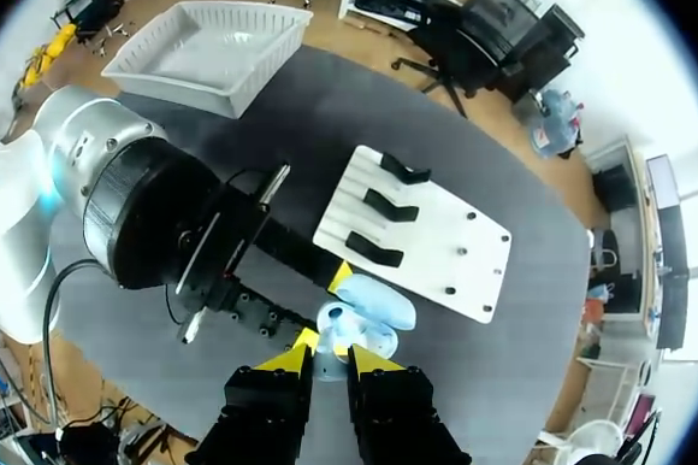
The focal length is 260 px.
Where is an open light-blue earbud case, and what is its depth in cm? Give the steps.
Position in the image: (376, 304)
Edge pixels: (319, 310), (414, 319)
Apparent size = sqrt((414 - 319)^2 + (319 - 310)^2) = 95 px
True size ≈ 5.3 cm
Distance from the camera = focal length * true size / apparent size = 260 * 5.3 / 95 = 14.5 cm
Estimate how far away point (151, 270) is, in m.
0.092
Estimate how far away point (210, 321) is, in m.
0.285
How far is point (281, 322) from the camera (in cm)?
14.3
